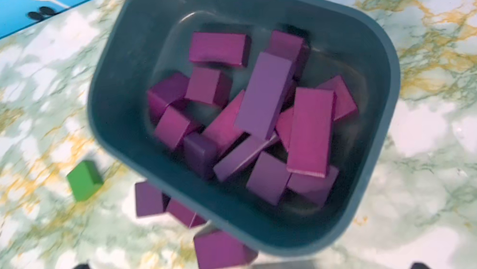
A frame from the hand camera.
Q1. teleop here, will the purple cube located at (269, 175) fit between the pads at 0.49 inches open?
A1. no

Q2. Depth estimate for the purple cube located at (269, 175), please. (Unit: inches)
A2. 9.8

